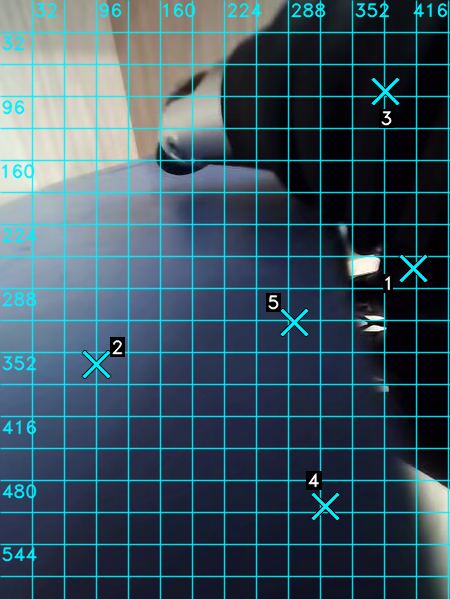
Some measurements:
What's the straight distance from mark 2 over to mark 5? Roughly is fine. My estimate is 4cm.
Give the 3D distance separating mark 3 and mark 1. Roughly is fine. Just about 3cm.
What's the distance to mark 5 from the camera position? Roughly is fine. About 6cm.
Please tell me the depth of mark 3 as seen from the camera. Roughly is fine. It's about 4cm away.
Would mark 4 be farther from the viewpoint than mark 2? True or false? False
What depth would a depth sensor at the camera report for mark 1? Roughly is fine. It's about 5cm away.
